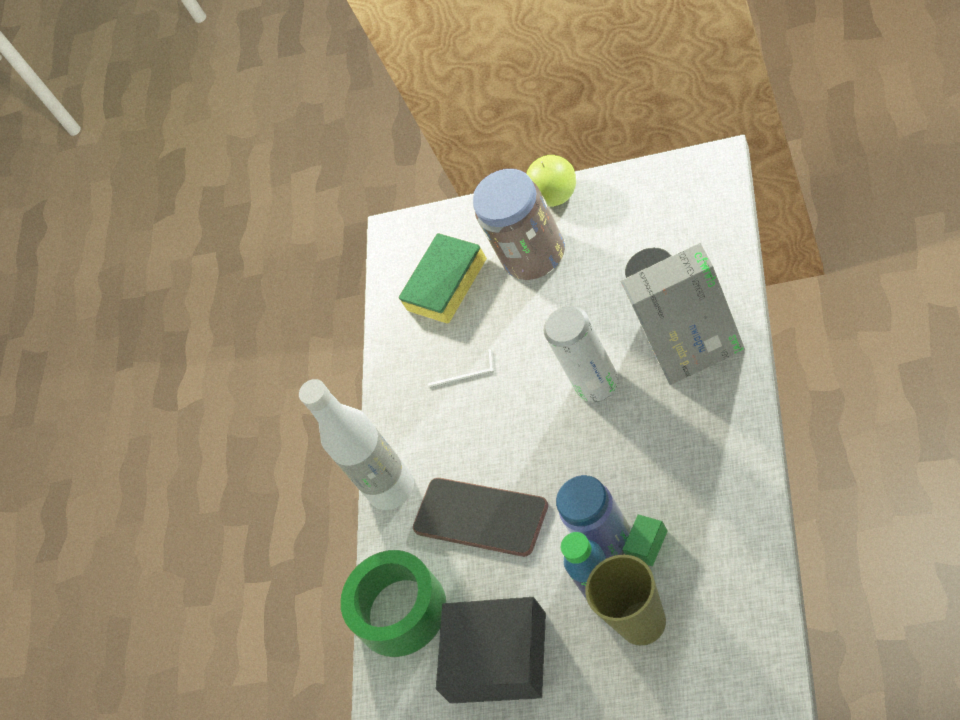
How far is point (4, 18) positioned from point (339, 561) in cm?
183.5

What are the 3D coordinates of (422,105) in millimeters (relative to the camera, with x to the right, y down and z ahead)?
(-86, -382, 2528)

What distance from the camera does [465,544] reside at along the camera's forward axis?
1.913 m

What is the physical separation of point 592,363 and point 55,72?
2.355 metres

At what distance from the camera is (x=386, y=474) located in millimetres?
1921

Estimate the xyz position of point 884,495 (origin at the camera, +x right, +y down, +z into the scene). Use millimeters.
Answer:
(640, 214, 2663)

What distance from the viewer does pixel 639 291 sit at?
180.3cm

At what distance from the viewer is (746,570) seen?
5.867ft

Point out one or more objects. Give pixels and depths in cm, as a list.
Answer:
- sponge [442, 277]: 208.8 cm

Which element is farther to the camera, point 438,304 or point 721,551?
point 438,304

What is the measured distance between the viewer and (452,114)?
2545 millimetres

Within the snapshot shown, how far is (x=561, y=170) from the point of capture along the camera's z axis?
6.841ft

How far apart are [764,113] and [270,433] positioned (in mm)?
1124

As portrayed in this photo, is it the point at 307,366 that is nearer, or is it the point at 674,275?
the point at 674,275

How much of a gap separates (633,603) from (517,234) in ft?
1.535

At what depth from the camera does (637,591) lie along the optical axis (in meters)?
1.787

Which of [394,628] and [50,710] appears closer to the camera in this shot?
[394,628]

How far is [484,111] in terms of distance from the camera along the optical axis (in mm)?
2540
